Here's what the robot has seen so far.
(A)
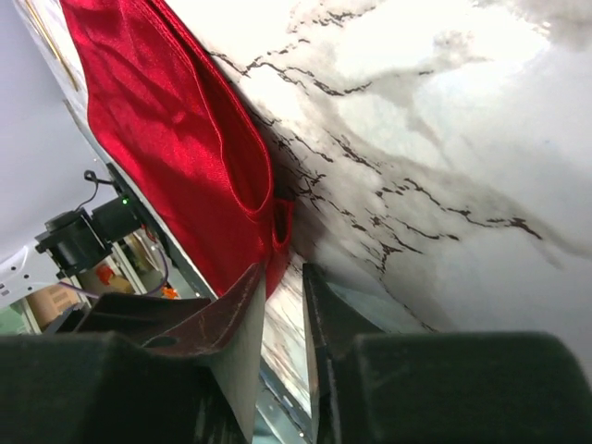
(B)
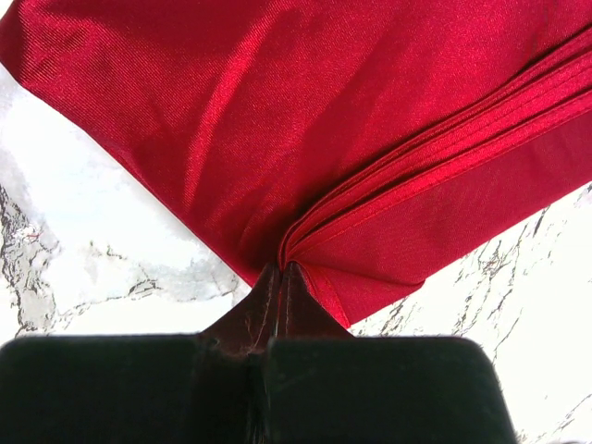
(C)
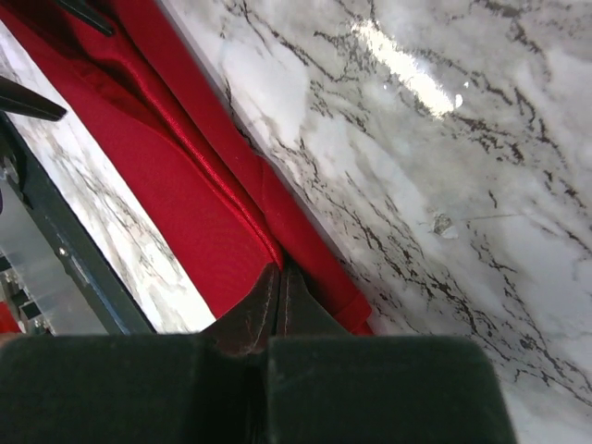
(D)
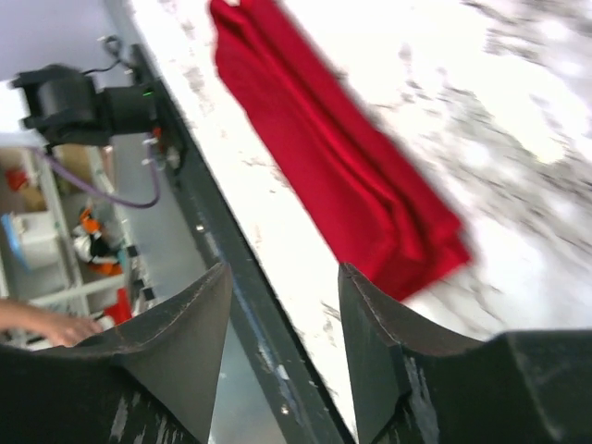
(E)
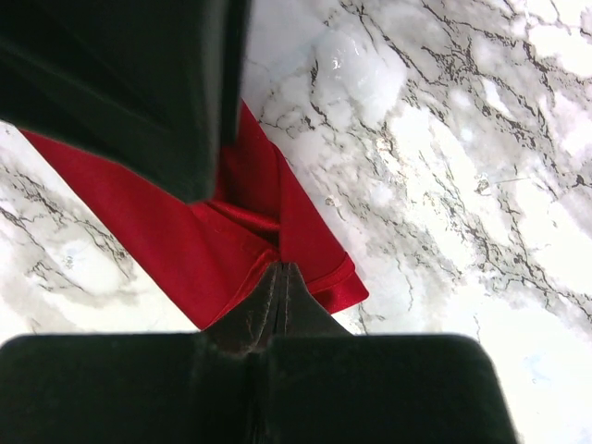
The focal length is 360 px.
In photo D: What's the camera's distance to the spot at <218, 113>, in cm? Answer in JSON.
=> {"answer_cm": 36.3}
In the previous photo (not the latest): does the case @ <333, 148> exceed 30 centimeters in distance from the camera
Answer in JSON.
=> {"answer": false}
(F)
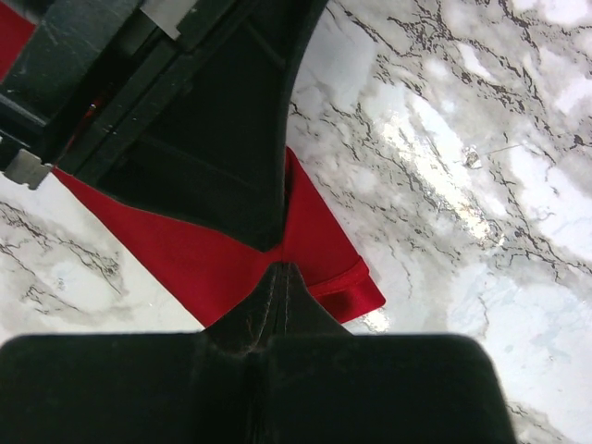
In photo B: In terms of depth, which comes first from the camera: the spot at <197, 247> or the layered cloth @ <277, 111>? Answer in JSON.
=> {"answer": "layered cloth @ <277, 111>"}
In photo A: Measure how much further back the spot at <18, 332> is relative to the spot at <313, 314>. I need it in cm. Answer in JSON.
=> {"answer_cm": 216.0}
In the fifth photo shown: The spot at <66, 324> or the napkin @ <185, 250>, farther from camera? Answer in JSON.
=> {"answer": "spot at <66, 324>"}
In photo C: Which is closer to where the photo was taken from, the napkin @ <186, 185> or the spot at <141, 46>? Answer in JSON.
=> {"answer": "spot at <141, 46>"}
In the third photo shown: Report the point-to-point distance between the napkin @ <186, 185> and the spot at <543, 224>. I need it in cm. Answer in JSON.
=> {"answer_cm": 14.4}
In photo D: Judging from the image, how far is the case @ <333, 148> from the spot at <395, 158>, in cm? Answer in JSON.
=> {"answer_cm": 3.8}
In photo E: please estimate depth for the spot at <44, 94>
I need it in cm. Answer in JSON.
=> {"answer_cm": 8.6}
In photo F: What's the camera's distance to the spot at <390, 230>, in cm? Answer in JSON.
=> {"answer_cm": 16.6}
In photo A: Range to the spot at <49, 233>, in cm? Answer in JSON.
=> {"answer_cm": 51.7}
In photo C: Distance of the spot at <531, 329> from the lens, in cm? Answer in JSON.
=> {"answer_cm": 10.0}
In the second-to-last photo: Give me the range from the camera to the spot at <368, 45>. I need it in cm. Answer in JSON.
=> {"answer_cm": 15.2}
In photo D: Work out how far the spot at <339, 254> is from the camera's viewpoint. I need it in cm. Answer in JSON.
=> {"answer_cm": 23.8}
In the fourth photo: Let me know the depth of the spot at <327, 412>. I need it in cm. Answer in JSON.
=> {"answer_cm": 33.0}
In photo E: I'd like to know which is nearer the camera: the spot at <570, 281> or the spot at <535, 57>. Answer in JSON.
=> {"answer": "spot at <535, 57>"}
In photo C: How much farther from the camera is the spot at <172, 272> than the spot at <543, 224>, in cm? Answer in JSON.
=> {"answer_cm": 15.4}
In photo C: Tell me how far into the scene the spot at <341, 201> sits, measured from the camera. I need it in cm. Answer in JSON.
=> {"answer_cm": 12.5}
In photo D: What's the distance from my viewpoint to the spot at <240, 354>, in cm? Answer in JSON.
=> {"answer_cm": 46.9}
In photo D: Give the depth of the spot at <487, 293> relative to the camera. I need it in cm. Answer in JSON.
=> {"answer_cm": 17.6}
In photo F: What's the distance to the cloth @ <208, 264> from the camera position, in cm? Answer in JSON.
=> {"answer_cm": 17.1}
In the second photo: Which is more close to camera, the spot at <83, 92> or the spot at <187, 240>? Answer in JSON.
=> {"answer": "spot at <83, 92>"}
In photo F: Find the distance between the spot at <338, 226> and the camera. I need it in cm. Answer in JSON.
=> {"answer_cm": 16.5}
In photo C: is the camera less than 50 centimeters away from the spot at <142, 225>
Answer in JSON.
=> {"answer": true}
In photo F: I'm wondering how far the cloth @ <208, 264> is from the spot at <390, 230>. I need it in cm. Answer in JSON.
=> {"answer_cm": 8.6}
